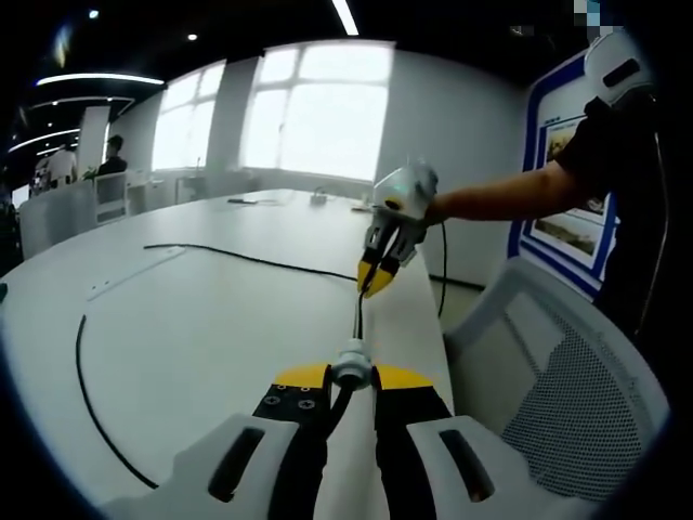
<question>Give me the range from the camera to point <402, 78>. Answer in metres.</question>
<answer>Roughly 1.85 metres.</answer>
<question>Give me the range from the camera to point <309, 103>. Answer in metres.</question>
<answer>Roughly 2.17 metres.</answer>
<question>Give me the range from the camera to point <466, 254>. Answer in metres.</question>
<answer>Roughly 2.35 metres.</answer>
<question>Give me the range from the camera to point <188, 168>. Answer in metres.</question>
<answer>Roughly 2.68 metres.</answer>
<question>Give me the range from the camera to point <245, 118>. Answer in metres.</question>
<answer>Roughly 2.30 metres.</answer>
